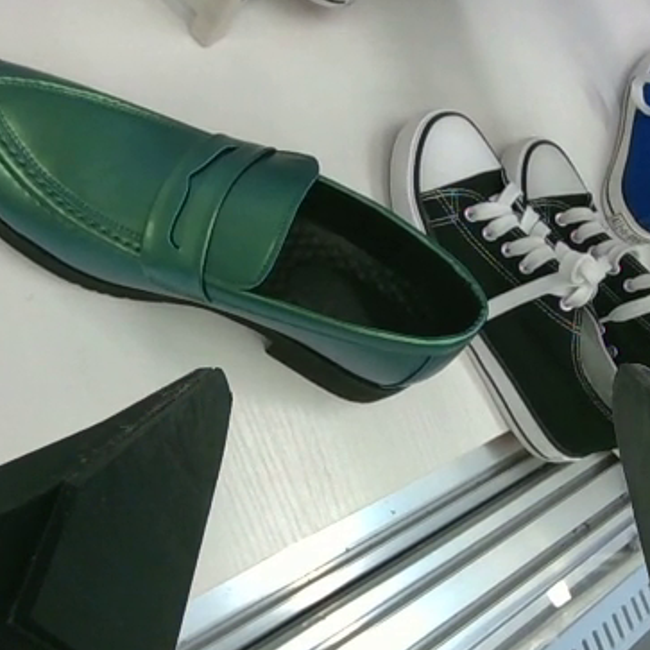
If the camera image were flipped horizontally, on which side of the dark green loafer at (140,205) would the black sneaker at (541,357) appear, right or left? left
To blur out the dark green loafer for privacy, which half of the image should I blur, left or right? left
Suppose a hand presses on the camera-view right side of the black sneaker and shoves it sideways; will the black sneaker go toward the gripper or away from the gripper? toward the gripper
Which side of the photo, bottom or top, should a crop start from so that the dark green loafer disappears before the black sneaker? top
